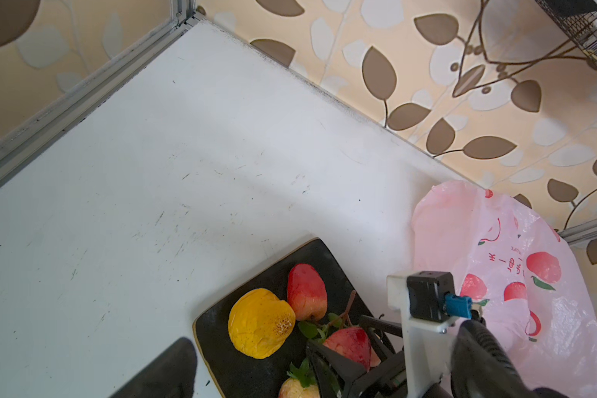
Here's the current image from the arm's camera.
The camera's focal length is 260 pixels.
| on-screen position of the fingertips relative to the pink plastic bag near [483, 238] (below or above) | below |
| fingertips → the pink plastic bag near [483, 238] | 442 mm |
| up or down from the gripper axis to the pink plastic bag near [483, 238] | down |
